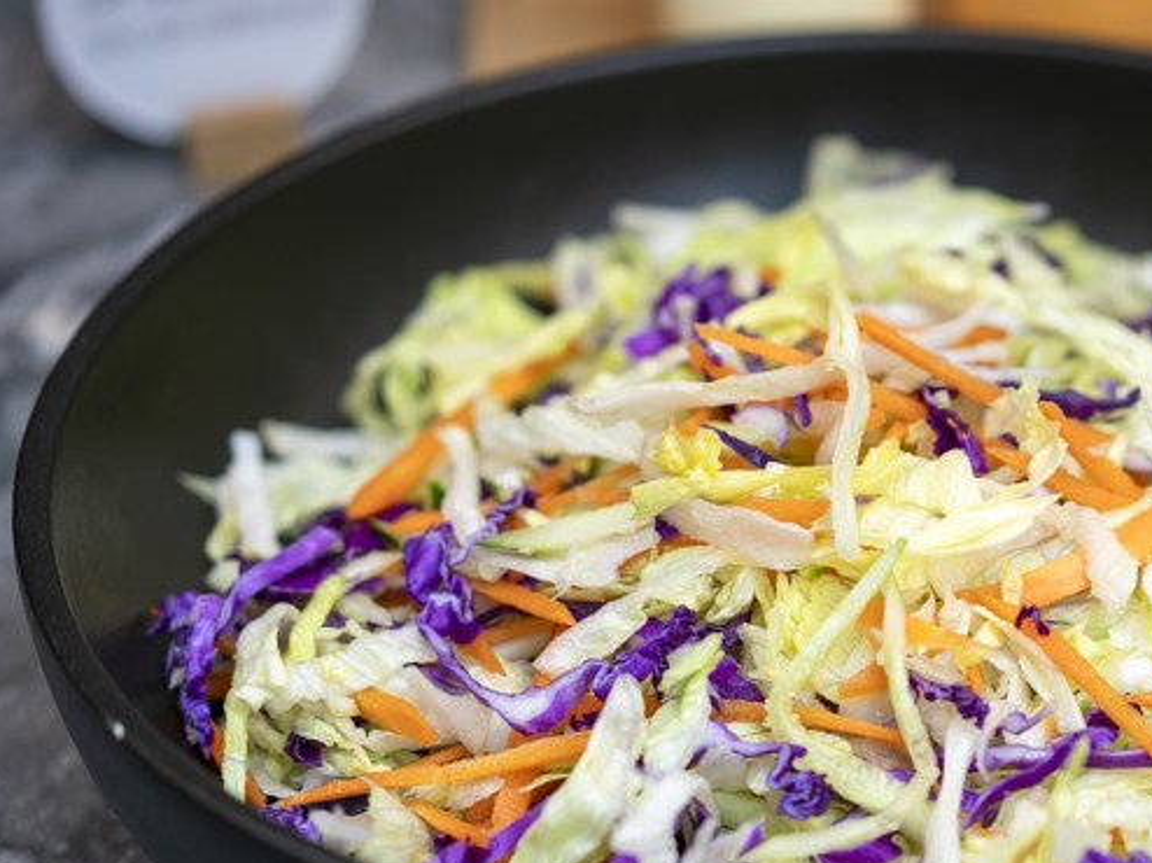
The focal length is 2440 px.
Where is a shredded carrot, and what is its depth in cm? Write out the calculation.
Position in the image: (453, 770)
Opposite edges: (276, 803), (588, 740)
Apparent size = sqrt((588 - 276)**2 + (803 - 740)**2) = 318 px
True size ~ 5.0 cm
Depth = focal length * true size / apparent size = 2440 * 5.0 / 318 = 38.4 cm
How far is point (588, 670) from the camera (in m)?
0.397
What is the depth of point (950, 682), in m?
0.392
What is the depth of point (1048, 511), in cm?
40.6
